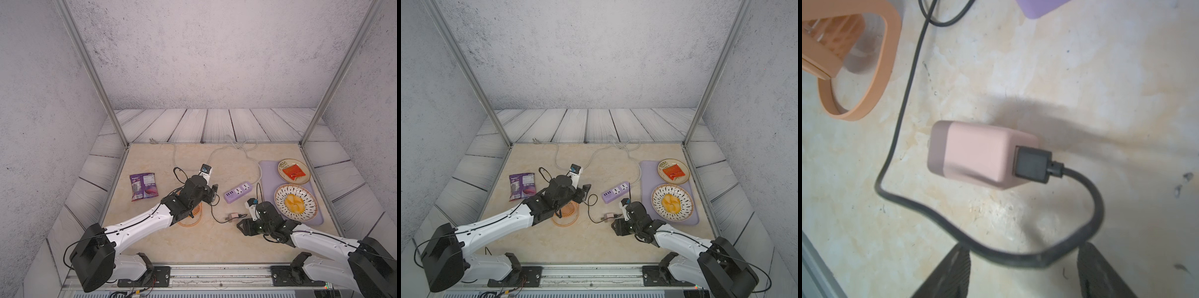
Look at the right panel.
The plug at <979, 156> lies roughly 46 mm from the fingertips.
